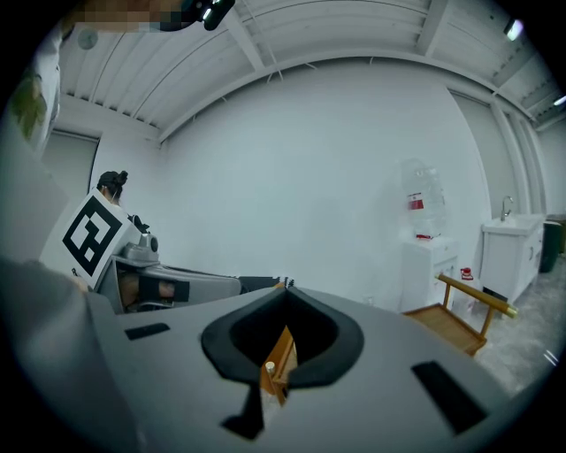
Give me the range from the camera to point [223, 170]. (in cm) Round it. About 128 centimeters.
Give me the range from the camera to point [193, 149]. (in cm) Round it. About 145 centimeters.
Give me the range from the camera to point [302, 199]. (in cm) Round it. About 104 centimeters.
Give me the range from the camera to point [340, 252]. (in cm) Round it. About 96 centimeters.
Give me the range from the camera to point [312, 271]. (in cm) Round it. About 102 centimeters.
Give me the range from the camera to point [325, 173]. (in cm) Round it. About 97 centimeters.
